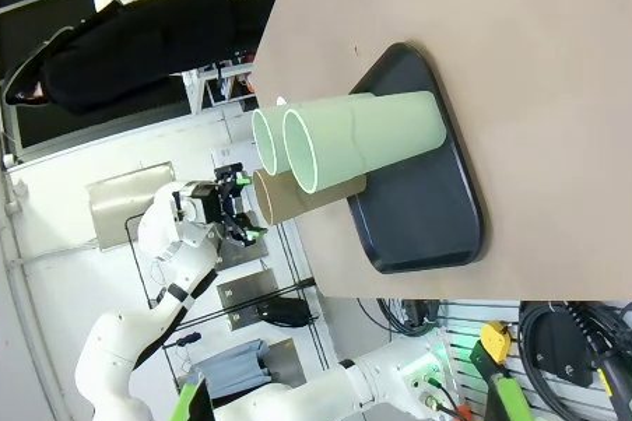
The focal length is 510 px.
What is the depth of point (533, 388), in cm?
76.2
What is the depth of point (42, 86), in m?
2.063
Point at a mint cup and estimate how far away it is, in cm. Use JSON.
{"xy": [334, 140], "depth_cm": 47.0}
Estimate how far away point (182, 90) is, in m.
4.255
